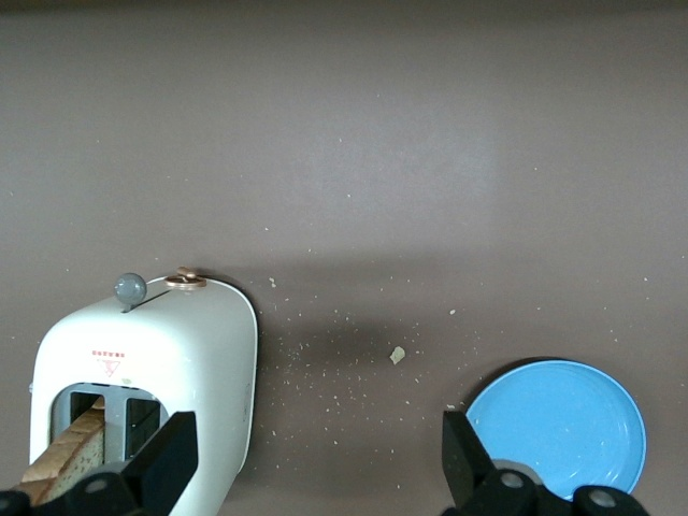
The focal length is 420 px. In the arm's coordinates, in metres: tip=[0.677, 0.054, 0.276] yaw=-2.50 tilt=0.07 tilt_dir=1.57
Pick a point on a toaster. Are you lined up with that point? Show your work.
Toaster: at (168, 346)
Spot straight below the gripper: (349, 282)
Gap right in the image ~ -0.122 m
Gap up in the image ~ -0.013 m
Image right, in the arm's axes = (cos(yaw), sin(yaw)) = (cos(-2.50), sin(-2.50)) = (-0.801, -0.598)
Image up, in the arm's axes = (-sin(yaw), cos(yaw)) = (0.598, -0.801)
Move = gap right * image right + gap up * image up = -0.122 * (-0.801, -0.598) + (-0.013) * (0.598, -0.801) = (0.090, 0.083) m
New position = tip + move = (0.677, 0.054) + (0.090, 0.083) = (0.767, 0.137) m
Length of the move = sqrt(0.090**2 + 0.083**2) = 0.122 m
Lined up (within 0.02 m)? 0.122 >= 0.02, so no
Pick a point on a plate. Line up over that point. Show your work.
Plate: at (560, 418)
Spot straight below the gripper: (349, 282)
Gap right in the image ~ 0.228 m
Gap up in the image ~ -0.154 m
Image right, in the arm's axes = (cos(yaw), sin(yaw)) = (cos(-2.50), sin(-2.50)) = (-0.801, -0.598)
Image up, in the arm's axes = (-sin(yaw), cos(yaw)) = (0.598, -0.801)
Move = gap right * image right + gap up * image up = 0.228 * (-0.801, -0.598) + (-0.154) * (0.598, -0.801) = (-0.275, -0.013) m
New position = tip + move = (0.677, 0.054) + (-0.275, -0.013) = (0.402, 0.041) m
Length of the move = sqrt((-0.275)**2 + (-0.013)**2) = 0.275 m
Lined up before moving (within 0.02 m)? 0.275 >= 0.02, so no
